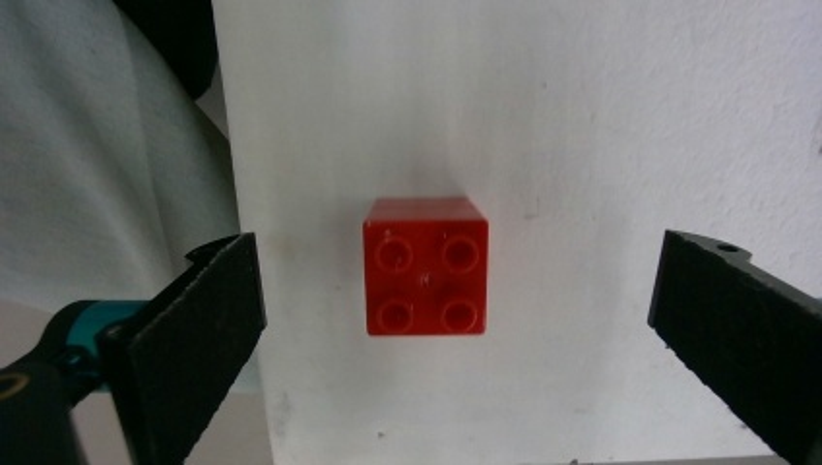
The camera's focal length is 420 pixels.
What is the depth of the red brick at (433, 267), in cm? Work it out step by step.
Actual size ≈ 3.1 cm
Edge pixels: (365, 267), (487, 267)
Apparent size = 487 - 365 = 122 px
Depth = focal length × actual size / apparent size = 420 × 3.1 / 122 = 10.7 cm
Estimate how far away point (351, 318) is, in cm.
15.2
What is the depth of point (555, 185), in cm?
14.5
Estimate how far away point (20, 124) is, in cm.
20.3
